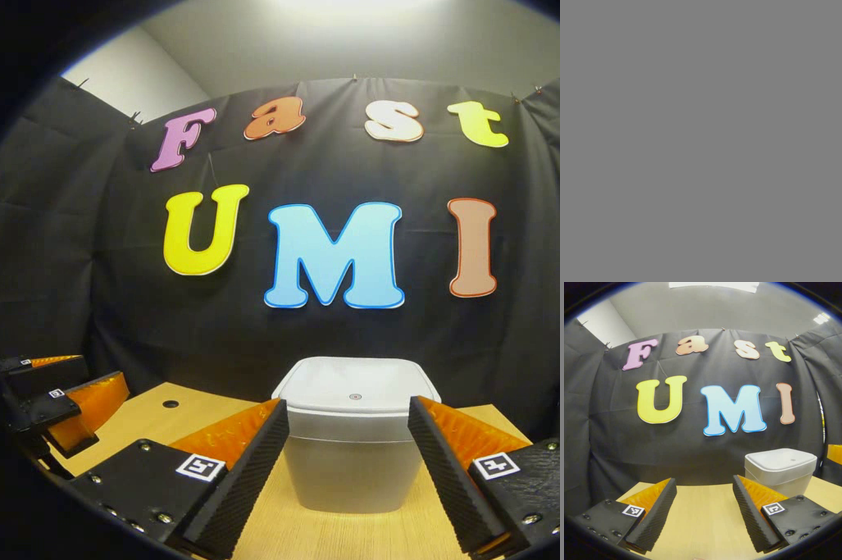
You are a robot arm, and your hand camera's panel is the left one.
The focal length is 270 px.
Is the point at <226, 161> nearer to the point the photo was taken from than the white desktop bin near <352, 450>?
no
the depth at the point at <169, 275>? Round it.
76 cm
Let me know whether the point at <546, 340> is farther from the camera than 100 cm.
no
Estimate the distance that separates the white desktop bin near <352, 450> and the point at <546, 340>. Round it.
66 cm
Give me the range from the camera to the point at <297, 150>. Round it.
67 cm
